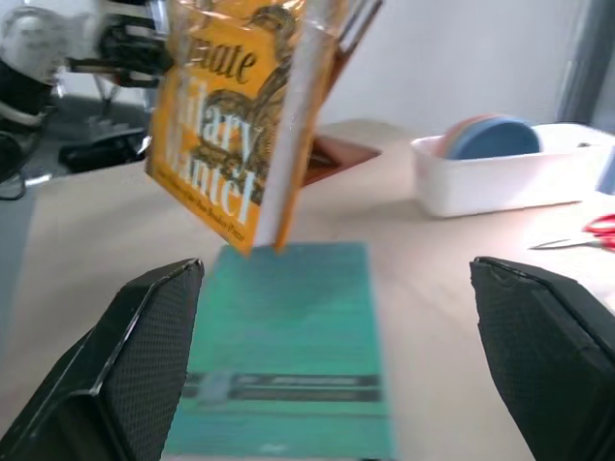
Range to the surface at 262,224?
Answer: 25.6 cm
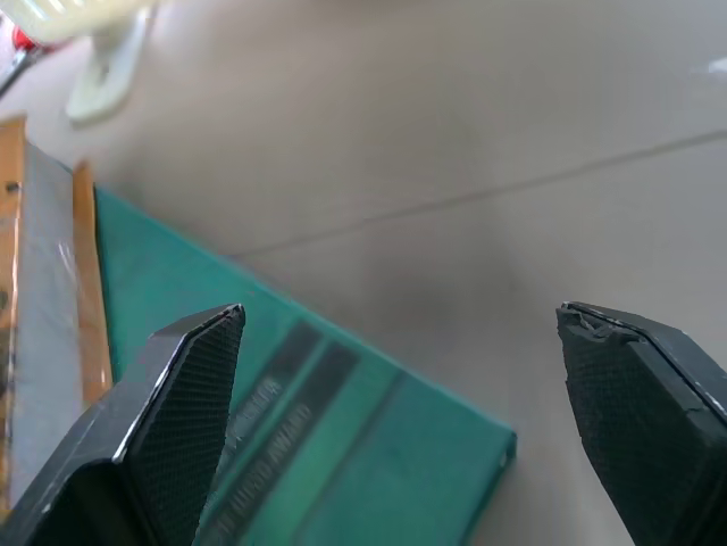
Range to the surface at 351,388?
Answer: 11.7 cm
